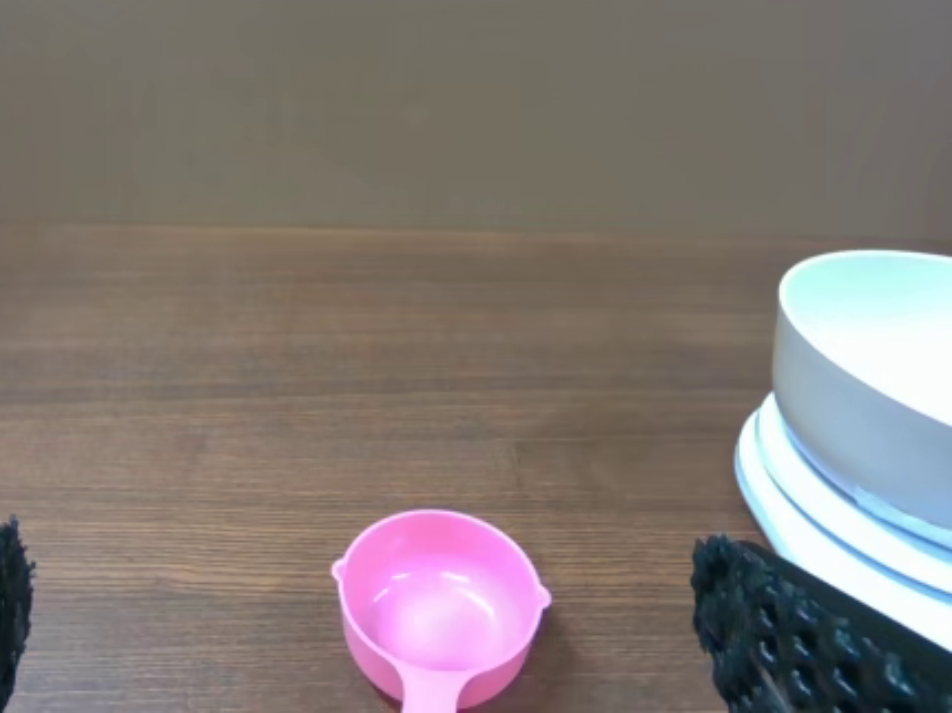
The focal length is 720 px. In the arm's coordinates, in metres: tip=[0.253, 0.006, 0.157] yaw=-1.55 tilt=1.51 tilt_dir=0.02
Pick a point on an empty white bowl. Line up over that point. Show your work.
Empty white bowl: pixel (942, 377)
Spot straight below the gripper: below the image
Error right in the image ≈ 0.283 m
Error up in the image ≈ 0.226 m
Image right, in the arm's axes = (cos(yaw), sin(yaw)) = (cos(-1.55), sin(-1.55)) = (0.021, -1.000)
Image up, in the arm's axes = (-sin(yaw), cos(yaw)) = (1.000, 0.021)
Move = error right * image right + error up * image up = 0.283 * (0.021, -1.000) + 0.226 * (1.000, 0.021) = (0.232, -0.278) m
Goal = tip + move = (0.253, 0.006) + (0.232, -0.278) = (0.485, -0.272) m
Distance to move = sqrt(0.232^2 + (-0.278)^2) = 0.362 m
Already lined up (within 0.02 m)? 0.362 >= 0.02, so no
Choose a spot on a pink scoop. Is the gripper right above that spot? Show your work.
Pink scoop: pixel (432, 603)
Spot straight below the gripper: below the image
Error right in the image ≈ 0.026 m
Error up in the image ≈ 0.127 m
Image right, in the arm's axes = (cos(yaw), sin(yaw)) = (cos(-1.55), sin(-1.55)) = (0.021, -1.000)
Image up, in the arm's axes = (-sin(yaw), cos(yaw)) = (1.000, 0.021)
Move = error right * image right + error up * image up = 0.026 * (0.021, -1.000) + 0.127 * (1.000, 0.021) = (0.128, -0.023) m
Goal = tip + move = (0.253, 0.006) + (0.128, -0.023) = (0.381, -0.017) m
Distance to move = sqrt(0.128^2 + (-0.023)^2) = 0.130 m
Lined up (within 0.02 m)? 0.130 >= 0.02, so no
